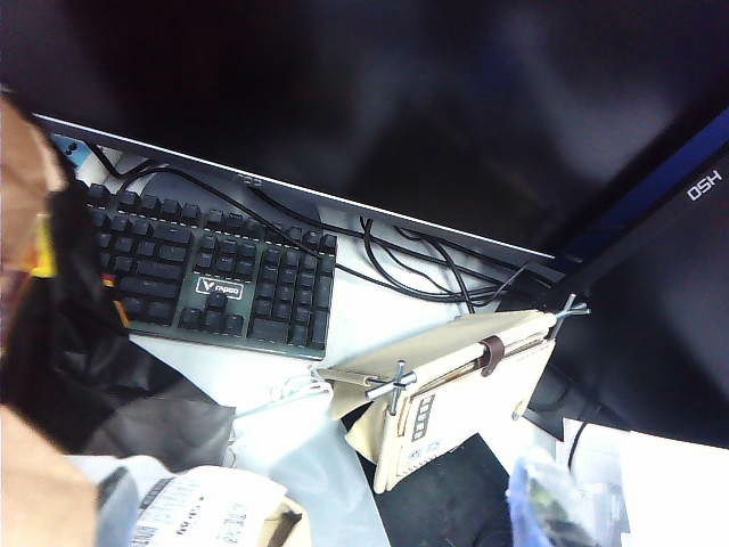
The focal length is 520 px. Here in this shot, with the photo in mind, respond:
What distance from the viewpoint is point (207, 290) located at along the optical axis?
50.2 cm

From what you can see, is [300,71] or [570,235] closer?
[300,71]

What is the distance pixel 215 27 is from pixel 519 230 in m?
0.317

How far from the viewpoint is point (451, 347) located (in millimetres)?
450

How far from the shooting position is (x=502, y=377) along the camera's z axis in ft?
1.597

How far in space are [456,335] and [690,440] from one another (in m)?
0.300

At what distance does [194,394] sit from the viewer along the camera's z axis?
0.348m

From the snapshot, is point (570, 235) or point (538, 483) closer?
point (538, 483)

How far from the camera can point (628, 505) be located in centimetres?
44.1

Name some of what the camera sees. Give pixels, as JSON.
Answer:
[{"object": "white receipt slip", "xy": [199, 514]}]

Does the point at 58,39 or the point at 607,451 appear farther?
the point at 607,451

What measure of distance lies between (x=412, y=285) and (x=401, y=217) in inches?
6.12

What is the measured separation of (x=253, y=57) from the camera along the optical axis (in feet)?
1.165

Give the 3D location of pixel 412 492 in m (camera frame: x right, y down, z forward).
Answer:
(0.041, 0.216, 0.508)

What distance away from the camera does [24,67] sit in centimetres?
37.6

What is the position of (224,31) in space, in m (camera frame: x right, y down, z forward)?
(-0.095, -0.157, 0.340)

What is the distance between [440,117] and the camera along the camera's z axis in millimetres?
388

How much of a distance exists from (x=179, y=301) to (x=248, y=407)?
0.120 m
